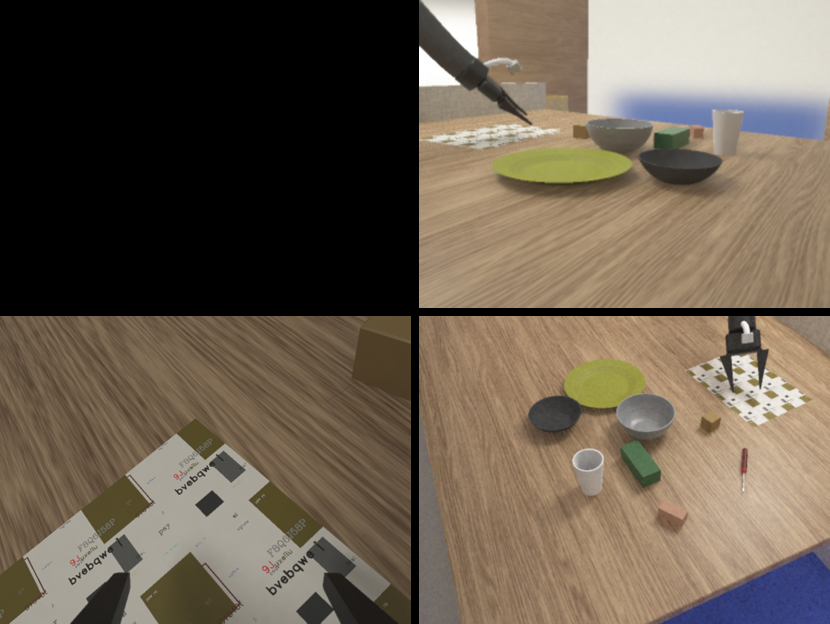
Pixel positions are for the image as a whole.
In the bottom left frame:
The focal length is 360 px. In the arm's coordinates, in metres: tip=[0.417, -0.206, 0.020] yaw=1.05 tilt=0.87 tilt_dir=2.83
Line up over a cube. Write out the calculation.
Cube: pixel (385, 355)
Spot straight below the gripper: (241, 600)
Error right in the image ≈ 0.077 m
Error up in the image ≈ 0.103 m
Image right, in the arm's axes = (cos(yaw), sin(yaw)) = (cos(1.05), sin(1.05)) = (0.498, 0.867)
Image up, in the arm's axes = (-sin(yaw), cos(yaw)) = (-0.867, 0.498)
Move = error right * image right + error up * image up = 0.077 * (0.498, 0.867) + 0.103 * (-0.867, 0.498) = (-0.051, 0.118) m
Target = tip + move = (0.417, -0.206) + (-0.051, 0.118) = (0.366, -0.088) m
Distance to move = sqrt((-0.051)^2 + 0.118^2) = 0.129 m
Lined up to begin with (within 0.02 m)? 0.129 >= 0.02, so no
